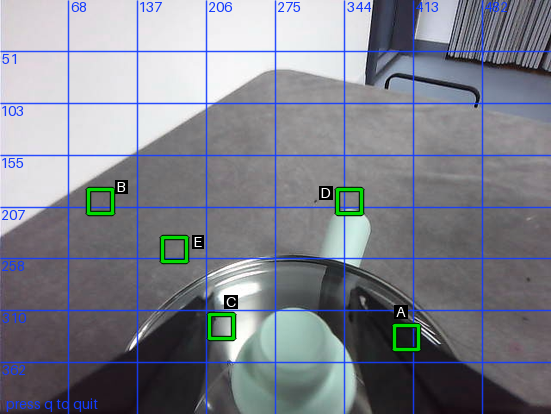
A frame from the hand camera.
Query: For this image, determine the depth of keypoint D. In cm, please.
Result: 50.0 centimetres
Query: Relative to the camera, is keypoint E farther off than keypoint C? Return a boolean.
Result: True
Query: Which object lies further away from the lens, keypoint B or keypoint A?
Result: Keypoint B
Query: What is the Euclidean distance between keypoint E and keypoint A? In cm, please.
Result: 38.0 centimetres
